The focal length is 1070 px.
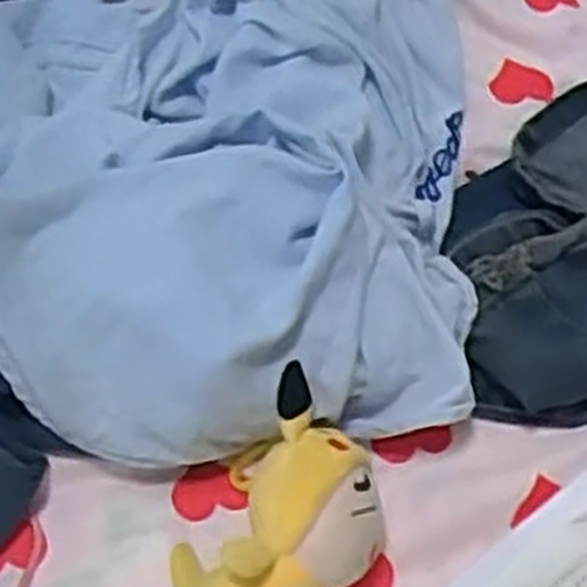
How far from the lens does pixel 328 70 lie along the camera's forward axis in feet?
1.878

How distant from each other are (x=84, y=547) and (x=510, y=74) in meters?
0.358

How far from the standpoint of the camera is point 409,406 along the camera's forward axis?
0.516m

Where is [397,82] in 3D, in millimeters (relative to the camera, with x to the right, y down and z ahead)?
(58, -118, 600)

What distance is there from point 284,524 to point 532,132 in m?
0.267

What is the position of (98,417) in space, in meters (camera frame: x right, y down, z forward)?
(-0.090, 0.057, 0.492)

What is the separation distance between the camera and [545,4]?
25.85 inches

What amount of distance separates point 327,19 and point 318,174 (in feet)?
0.424

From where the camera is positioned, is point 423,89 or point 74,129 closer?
point 74,129

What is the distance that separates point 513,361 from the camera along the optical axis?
52.2 cm

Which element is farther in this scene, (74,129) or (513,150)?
(513,150)

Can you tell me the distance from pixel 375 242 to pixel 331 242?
0.112ft

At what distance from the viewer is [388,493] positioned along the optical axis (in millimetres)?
532

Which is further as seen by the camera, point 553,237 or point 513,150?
point 513,150

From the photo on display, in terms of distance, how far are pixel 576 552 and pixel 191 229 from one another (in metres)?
0.234

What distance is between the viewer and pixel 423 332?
512 mm

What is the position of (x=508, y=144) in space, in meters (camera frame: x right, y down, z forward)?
(0.121, -0.084, 0.611)

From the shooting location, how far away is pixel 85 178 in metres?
0.505

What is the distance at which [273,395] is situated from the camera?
495 millimetres

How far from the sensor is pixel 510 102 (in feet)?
2.039

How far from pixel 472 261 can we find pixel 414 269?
36mm
